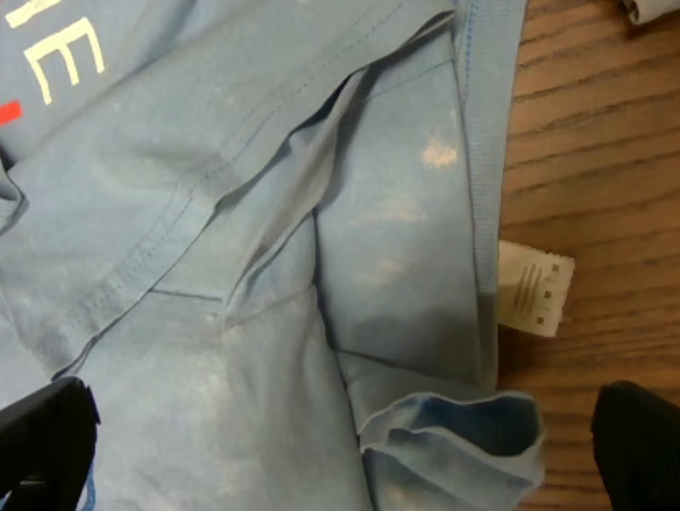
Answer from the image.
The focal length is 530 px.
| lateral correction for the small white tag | 61mm to the right. |
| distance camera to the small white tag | 170mm. |
